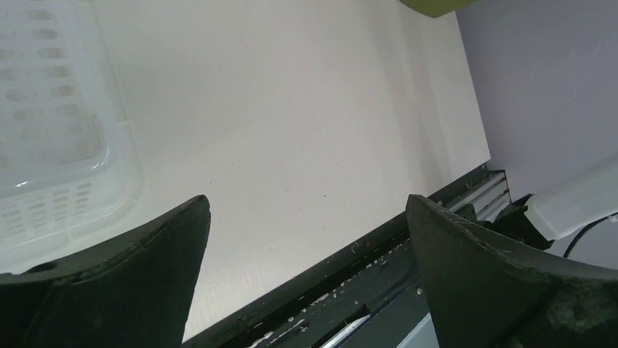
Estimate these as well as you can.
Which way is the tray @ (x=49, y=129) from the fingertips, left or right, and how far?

12.2 cm left

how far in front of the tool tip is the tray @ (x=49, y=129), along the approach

3.0 cm

